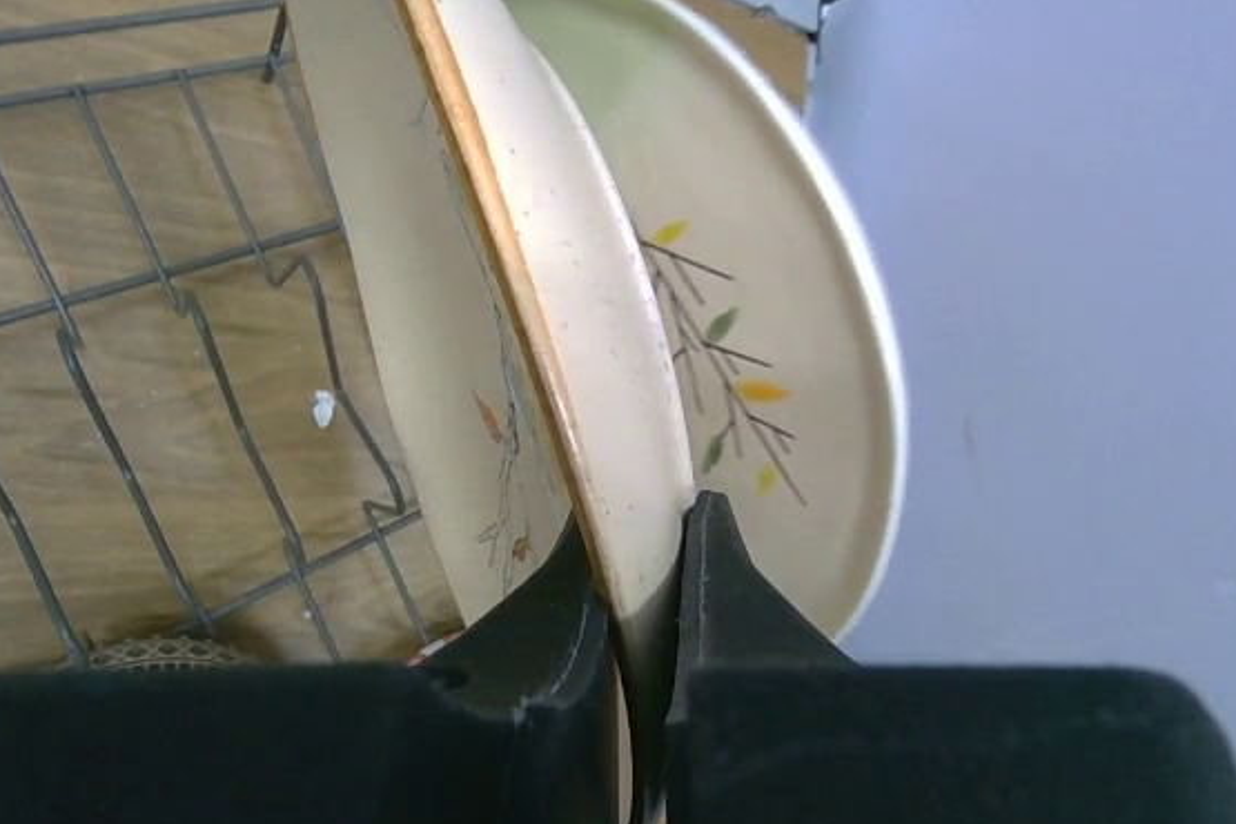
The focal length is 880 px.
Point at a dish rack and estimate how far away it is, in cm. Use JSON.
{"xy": [275, 261], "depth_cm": 31.9}
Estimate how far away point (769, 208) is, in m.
0.190
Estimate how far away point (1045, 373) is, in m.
0.380
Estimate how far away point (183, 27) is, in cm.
30.5
